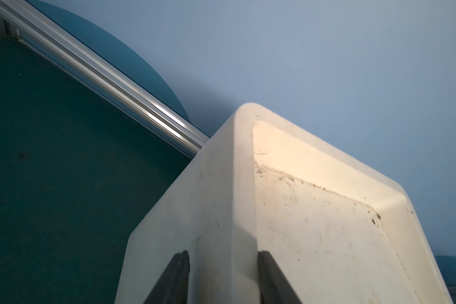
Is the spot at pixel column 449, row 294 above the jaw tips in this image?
no
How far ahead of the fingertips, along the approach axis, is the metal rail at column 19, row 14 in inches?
10.6 inches
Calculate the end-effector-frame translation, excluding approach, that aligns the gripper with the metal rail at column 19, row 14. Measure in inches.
11.7 inches to the left, 4.6 inches up
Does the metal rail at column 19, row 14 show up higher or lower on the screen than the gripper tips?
higher
